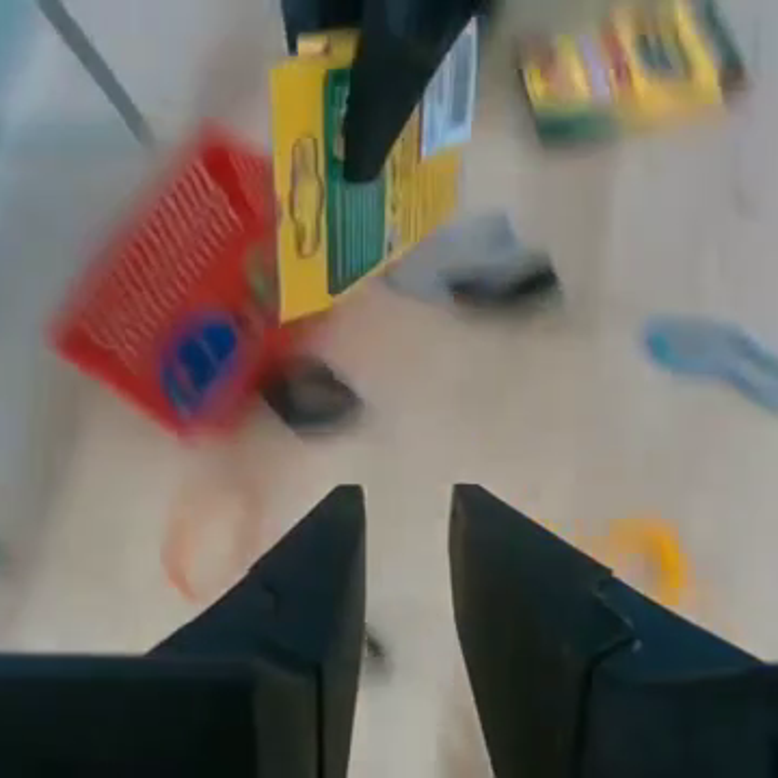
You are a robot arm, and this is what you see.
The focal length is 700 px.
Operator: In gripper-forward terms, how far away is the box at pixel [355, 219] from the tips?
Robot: 11.5 cm
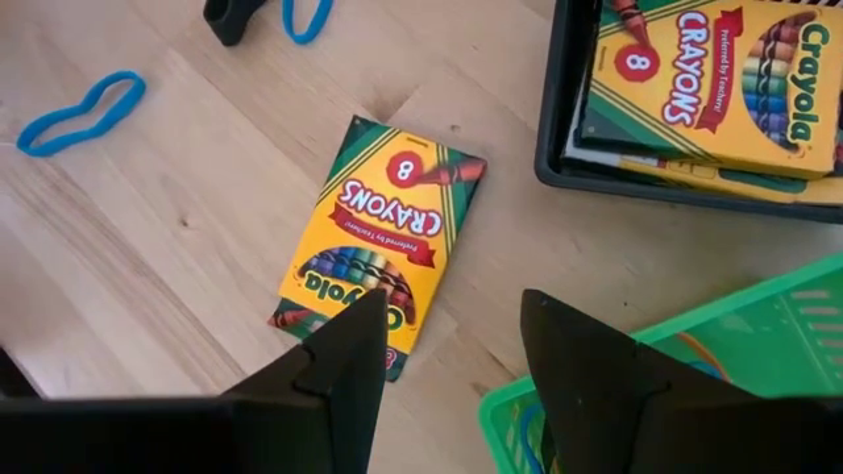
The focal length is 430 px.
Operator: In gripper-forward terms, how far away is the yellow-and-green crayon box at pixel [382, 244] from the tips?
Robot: 9.1 cm
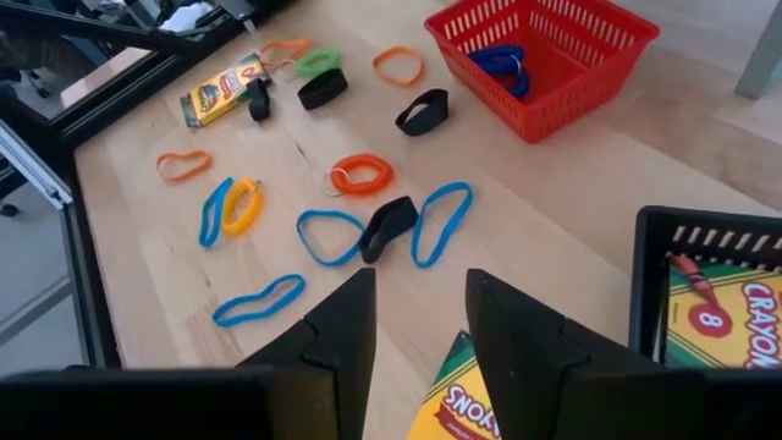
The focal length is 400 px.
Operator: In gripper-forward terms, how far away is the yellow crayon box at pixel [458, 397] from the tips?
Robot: 8.3 cm
